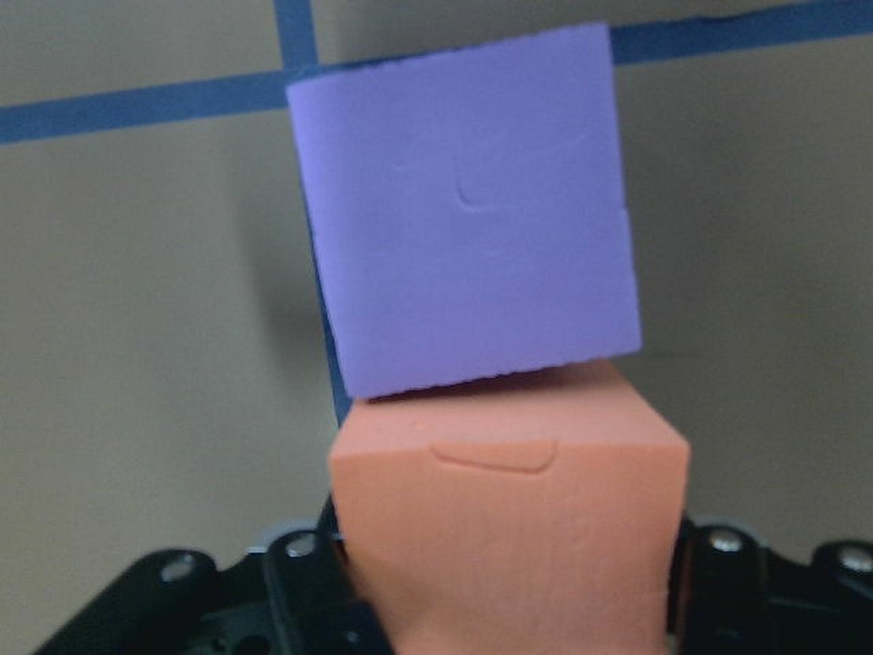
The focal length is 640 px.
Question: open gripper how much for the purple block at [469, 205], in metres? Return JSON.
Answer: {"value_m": 0.058}

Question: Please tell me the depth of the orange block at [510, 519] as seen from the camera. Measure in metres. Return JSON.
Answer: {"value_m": 0.104}

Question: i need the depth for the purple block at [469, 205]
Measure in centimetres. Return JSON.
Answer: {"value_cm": 11.7}

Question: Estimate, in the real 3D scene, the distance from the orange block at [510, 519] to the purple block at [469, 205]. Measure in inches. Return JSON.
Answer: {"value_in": 2.2}

